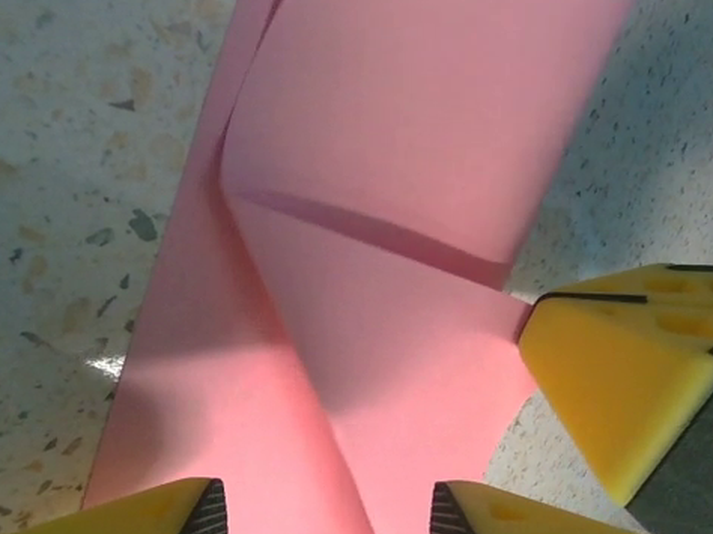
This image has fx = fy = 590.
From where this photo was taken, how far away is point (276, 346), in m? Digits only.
0.104
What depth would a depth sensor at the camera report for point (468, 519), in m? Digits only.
0.073
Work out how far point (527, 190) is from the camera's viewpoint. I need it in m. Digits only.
0.144
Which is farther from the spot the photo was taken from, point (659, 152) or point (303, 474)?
point (659, 152)
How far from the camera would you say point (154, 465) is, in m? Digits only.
0.094
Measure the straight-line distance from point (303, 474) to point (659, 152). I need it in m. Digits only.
0.151
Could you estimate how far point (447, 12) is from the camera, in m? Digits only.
0.103
